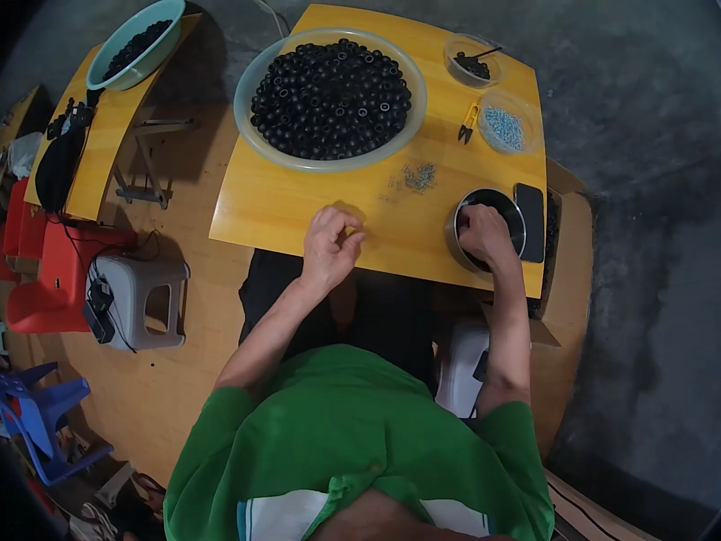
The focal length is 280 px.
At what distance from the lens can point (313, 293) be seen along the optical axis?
0.365 meters

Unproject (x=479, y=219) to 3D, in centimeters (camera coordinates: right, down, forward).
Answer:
(16.2, -6.9, 35.0)

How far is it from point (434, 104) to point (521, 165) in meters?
0.207

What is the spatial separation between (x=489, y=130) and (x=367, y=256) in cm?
32.9

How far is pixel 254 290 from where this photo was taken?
0.538 m

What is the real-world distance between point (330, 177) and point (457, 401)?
0.600 meters

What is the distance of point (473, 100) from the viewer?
0.437 metres

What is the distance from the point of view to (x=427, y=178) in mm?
426

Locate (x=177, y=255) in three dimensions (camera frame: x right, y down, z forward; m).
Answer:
(-0.654, -0.044, 0.830)

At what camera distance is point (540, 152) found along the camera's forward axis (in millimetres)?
454

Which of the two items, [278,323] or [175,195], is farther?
[175,195]

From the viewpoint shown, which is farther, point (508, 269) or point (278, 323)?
point (278, 323)

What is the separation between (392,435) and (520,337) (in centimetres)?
21.9

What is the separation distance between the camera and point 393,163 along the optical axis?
42.3 centimetres

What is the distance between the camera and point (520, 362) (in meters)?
0.321

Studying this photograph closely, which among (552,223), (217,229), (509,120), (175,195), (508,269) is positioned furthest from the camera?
(175,195)

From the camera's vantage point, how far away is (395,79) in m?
0.356

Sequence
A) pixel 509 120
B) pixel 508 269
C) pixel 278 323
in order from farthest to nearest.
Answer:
1. pixel 509 120
2. pixel 278 323
3. pixel 508 269

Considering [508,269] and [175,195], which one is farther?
[175,195]

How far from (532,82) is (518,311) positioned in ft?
1.871

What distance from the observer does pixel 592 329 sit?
923mm

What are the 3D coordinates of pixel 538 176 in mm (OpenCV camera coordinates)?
(356, -188, 450)

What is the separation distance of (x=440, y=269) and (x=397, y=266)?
7.2 cm
